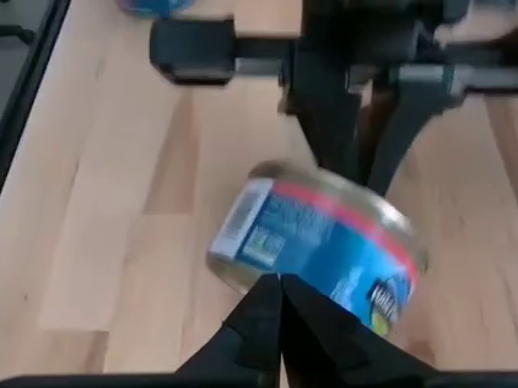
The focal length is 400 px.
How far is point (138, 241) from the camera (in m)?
0.23
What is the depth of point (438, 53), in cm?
16.2
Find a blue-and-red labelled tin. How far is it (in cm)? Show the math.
Location: (309, 227)
Edge pixels: (229, 214), (420, 274)
Apparent size = sqrt((420 - 229)^2 + (274 - 214)^2) = 200 px
True size ≈ 7.3 cm
Depth = focal length * true size / apparent size = 400 * 7.3 / 200 = 14.6 cm
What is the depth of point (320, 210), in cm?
13.4
